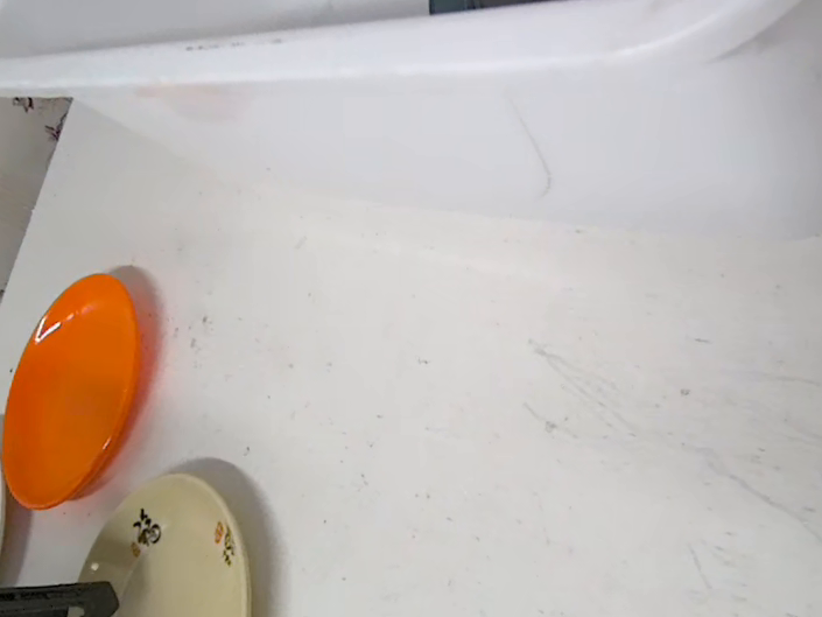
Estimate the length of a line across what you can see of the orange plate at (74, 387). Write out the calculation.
True size ≈ 14.8 cm
Edge pixels: (44, 508), (102, 275)
Size in the image = √((102 − 44)² + (508 − 275)²) = 240 px
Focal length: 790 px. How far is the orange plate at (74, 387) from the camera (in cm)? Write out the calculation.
Depth = focal length × true size ÷ size in the image = 790 × 14.8 ÷ 240 = 48.7 cm
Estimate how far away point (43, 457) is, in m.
0.523
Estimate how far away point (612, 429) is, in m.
0.296
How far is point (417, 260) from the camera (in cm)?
37.8
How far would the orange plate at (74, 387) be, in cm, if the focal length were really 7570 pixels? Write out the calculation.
Depth = focal length × true size ÷ size in the image = 7570 × 14.8 ÷ 240 = 466.8 cm
